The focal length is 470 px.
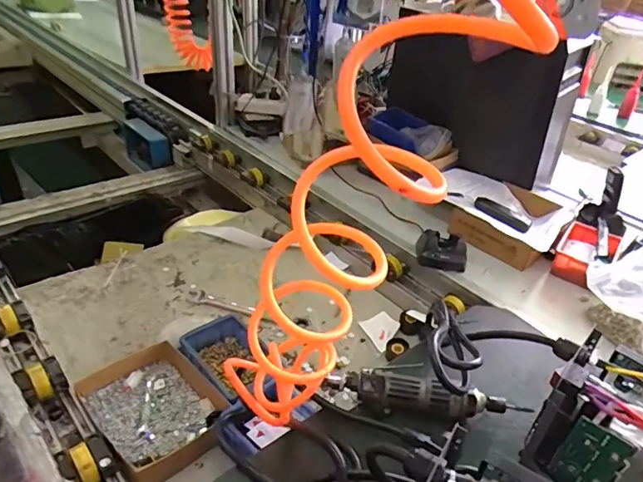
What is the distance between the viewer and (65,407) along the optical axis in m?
0.62

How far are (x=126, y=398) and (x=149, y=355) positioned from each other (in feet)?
0.20

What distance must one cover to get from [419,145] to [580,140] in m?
0.86

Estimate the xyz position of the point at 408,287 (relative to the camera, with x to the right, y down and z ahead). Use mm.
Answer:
(161, 86, 861)

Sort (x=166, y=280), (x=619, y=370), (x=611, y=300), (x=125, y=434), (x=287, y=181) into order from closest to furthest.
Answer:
(x=619, y=370) < (x=125, y=434) < (x=611, y=300) < (x=166, y=280) < (x=287, y=181)

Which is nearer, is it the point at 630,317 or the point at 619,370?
the point at 619,370

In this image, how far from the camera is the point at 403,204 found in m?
1.00

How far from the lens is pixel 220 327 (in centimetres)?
73.7

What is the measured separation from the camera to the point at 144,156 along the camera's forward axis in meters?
1.27

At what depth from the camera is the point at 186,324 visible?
0.78 meters

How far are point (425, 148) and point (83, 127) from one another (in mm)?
983

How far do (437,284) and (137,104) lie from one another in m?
1.02

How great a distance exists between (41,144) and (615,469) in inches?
58.30

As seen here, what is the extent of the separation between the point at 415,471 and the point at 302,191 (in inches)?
9.05

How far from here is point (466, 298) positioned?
813 mm

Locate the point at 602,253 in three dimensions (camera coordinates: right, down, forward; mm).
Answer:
(508, 22, 822)

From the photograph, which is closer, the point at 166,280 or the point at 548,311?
the point at 548,311

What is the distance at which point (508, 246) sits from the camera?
33.51 inches

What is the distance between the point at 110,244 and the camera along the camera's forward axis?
3.671ft

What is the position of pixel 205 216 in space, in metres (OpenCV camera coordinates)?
(-0.267, -0.057, 1.125)

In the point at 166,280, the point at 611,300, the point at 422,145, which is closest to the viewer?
the point at 611,300

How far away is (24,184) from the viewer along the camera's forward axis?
4.765 feet

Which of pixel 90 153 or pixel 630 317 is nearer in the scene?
pixel 630 317
